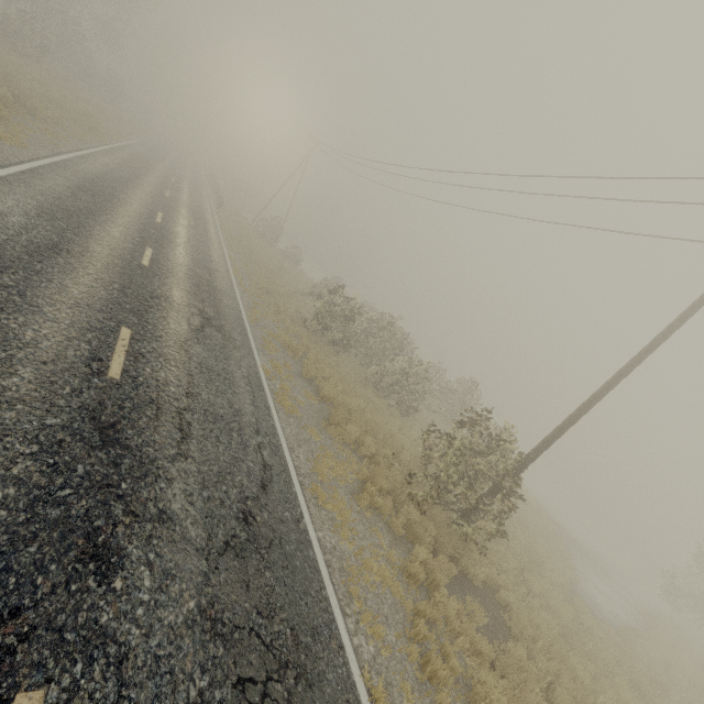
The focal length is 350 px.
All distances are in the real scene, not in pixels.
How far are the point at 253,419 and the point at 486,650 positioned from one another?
657 cm

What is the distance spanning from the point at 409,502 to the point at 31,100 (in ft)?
74.1

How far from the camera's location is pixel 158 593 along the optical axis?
3.70 m

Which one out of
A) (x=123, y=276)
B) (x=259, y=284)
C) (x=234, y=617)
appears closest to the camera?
(x=234, y=617)

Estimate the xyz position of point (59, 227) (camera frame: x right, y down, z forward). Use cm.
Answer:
(-720, -308, 868)

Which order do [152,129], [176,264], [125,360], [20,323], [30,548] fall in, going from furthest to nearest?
[152,129], [176,264], [125,360], [20,323], [30,548]

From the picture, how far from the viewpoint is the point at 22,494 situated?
3.56m

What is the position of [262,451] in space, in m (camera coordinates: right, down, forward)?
(-1.80, 2.00, 7.07)

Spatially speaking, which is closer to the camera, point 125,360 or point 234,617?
point 234,617

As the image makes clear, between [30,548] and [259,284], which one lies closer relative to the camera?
[30,548]

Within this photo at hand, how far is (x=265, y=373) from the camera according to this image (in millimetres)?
10406

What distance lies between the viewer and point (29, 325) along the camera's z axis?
214 inches

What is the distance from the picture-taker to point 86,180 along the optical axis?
42.5ft

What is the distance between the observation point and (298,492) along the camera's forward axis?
22.7 feet

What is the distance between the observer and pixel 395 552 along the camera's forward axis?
7852 millimetres

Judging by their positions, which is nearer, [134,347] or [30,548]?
[30,548]

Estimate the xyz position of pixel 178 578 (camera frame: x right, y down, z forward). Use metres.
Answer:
(-1.95, 2.54, 3.96)

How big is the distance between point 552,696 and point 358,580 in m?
5.76

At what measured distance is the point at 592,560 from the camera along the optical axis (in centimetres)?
2342

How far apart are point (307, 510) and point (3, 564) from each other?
437 centimetres

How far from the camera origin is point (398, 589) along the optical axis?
267 inches

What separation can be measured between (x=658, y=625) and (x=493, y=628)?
19610mm
